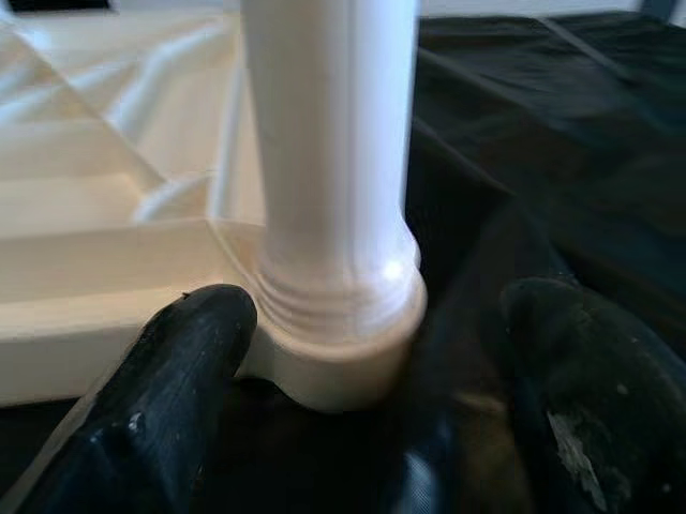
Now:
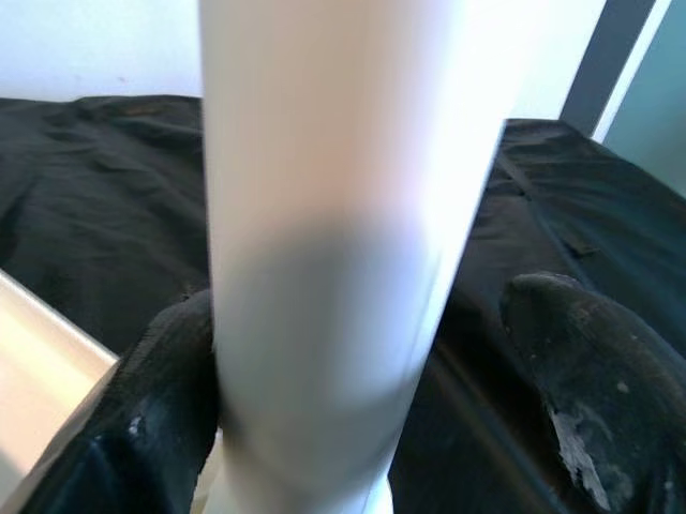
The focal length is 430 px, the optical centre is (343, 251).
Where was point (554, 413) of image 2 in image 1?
on the gripper
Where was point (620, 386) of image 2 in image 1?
on the gripper
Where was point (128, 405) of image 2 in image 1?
on the gripper
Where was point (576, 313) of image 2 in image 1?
on the gripper
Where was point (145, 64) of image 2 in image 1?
out of view
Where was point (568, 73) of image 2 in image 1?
out of view
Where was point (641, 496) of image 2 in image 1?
on the gripper
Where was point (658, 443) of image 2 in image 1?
on the gripper
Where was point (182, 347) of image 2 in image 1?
on the gripper
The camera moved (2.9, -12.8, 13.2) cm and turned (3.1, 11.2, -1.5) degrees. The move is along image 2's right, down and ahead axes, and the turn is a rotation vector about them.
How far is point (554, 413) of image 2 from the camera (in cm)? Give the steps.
Same point in image 1: it moves with the camera, so can't triangulate
Estimated depth: about 7.6 cm
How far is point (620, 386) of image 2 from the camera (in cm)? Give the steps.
Same point in image 1: it moves with the camera, so can't triangulate
Estimated depth: about 6.4 cm
